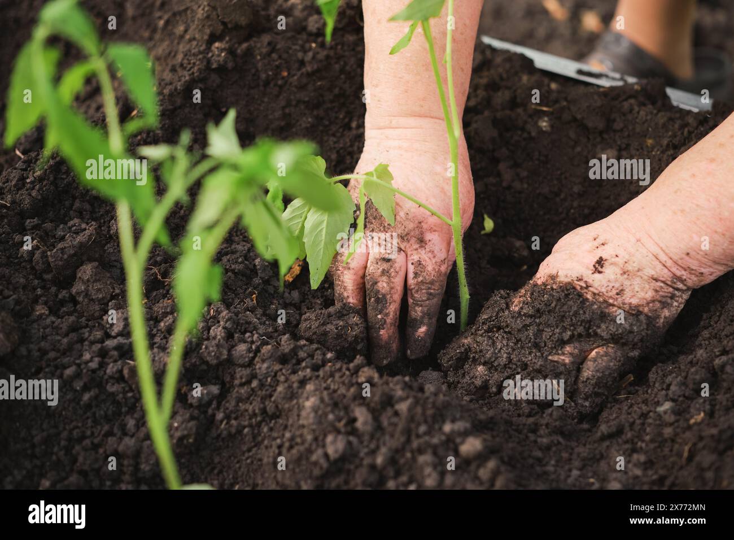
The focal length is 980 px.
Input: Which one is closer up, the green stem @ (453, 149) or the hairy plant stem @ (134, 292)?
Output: The hairy plant stem is closer to the camera.
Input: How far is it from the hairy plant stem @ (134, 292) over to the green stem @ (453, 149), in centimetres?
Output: About 21.6 centimetres apart.
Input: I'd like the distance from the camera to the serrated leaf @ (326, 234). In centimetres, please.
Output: The depth is 60.3 centimetres.
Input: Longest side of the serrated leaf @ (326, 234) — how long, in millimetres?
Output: 65 millimetres, roughly.
